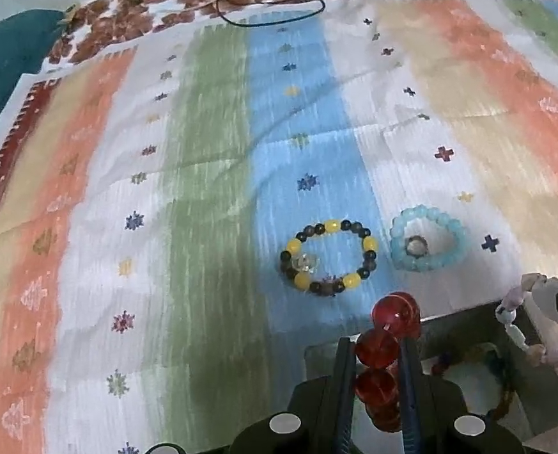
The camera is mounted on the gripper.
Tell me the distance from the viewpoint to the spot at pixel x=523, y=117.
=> About 39.4 centimetres.
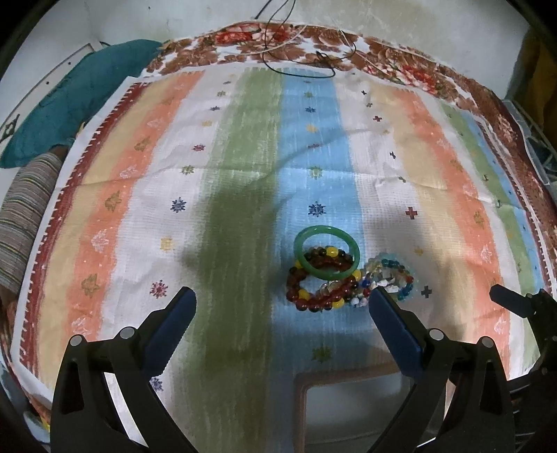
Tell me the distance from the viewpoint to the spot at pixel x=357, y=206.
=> About 27.4 centimetres.
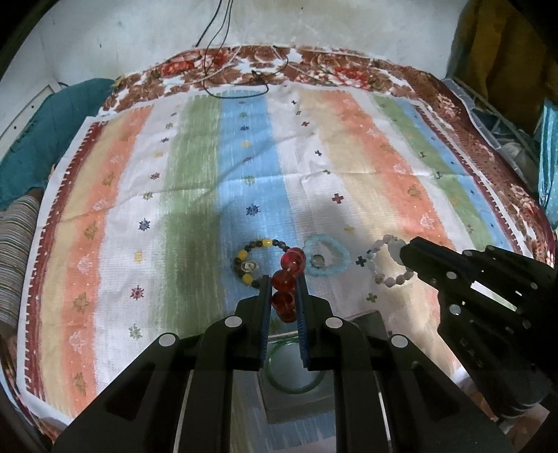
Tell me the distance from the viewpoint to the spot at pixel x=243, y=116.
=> About 46.4 centimetres.
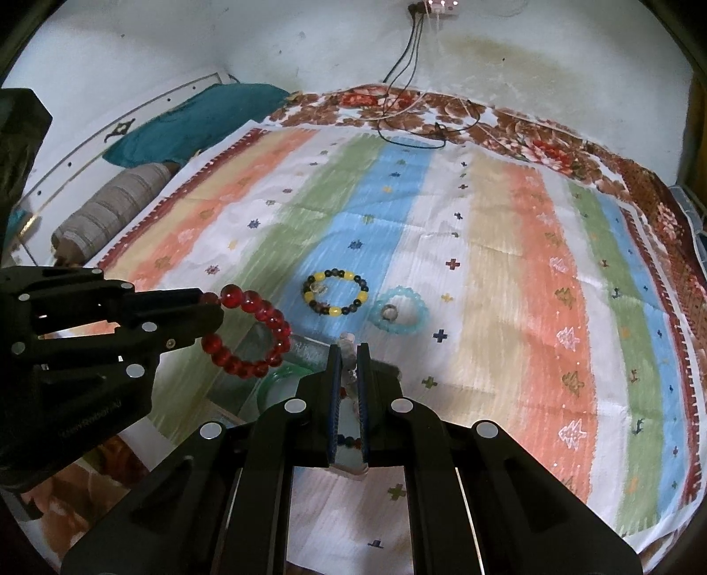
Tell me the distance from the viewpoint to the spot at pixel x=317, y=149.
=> About 61.7 centimetres.
